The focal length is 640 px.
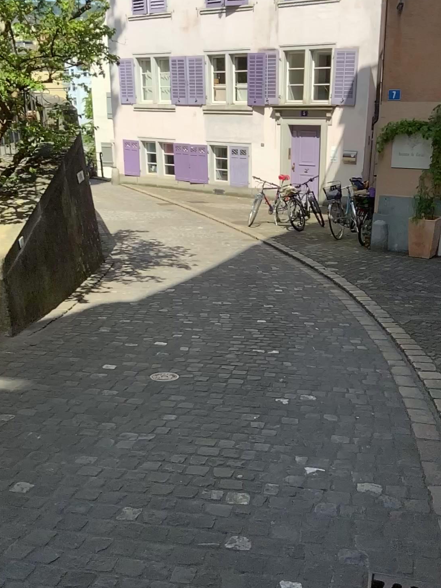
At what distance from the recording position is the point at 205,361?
4595 mm

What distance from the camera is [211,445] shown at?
3127mm

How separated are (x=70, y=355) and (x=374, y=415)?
2266 mm

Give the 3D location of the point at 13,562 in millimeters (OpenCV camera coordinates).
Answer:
(-711, 924, 2181)

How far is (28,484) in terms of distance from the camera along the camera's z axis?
2717 millimetres

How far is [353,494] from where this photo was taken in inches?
104

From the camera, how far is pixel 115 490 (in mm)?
2669

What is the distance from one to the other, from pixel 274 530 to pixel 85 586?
721mm

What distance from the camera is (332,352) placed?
4923 mm

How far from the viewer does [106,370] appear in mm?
4336

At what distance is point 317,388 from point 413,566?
6.34 feet

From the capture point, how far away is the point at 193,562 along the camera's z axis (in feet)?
7.12

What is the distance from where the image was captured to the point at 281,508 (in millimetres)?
2517

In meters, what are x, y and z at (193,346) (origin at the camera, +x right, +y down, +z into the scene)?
(-0.21, 0.41, 4.99)

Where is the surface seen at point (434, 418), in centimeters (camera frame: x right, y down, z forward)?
(120, 70, 353)
